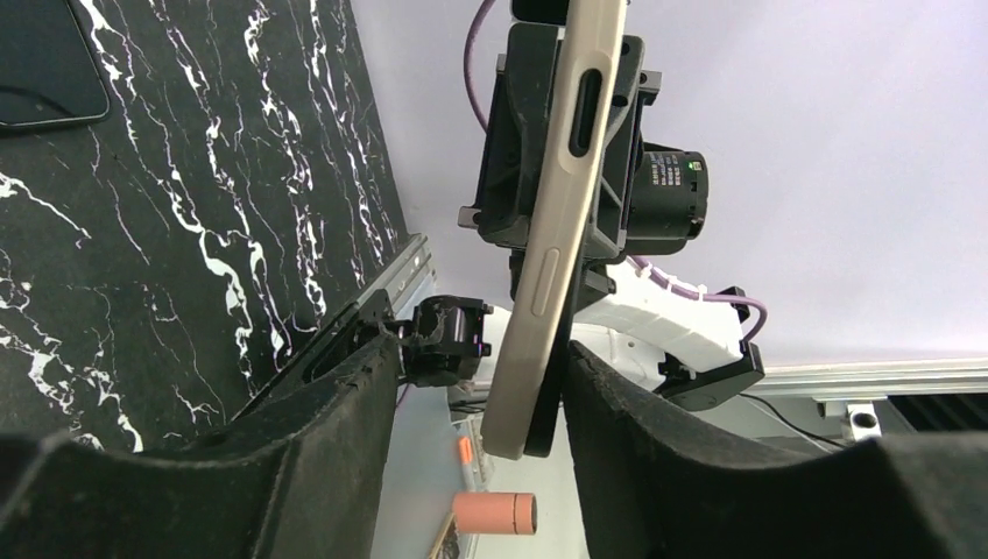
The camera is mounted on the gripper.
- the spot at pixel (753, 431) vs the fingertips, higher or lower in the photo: lower
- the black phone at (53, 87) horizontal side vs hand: left
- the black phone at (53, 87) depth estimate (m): 0.258
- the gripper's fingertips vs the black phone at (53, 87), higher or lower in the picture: lower
